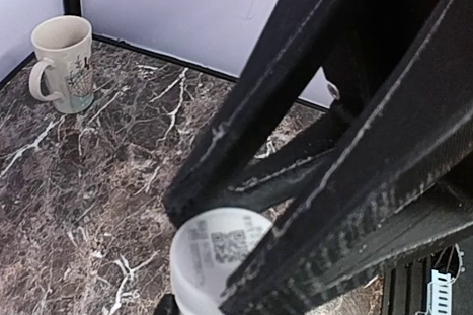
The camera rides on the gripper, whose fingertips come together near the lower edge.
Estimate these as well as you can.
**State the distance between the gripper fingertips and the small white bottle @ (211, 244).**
1.3 inches

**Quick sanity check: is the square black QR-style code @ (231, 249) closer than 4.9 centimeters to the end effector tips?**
yes

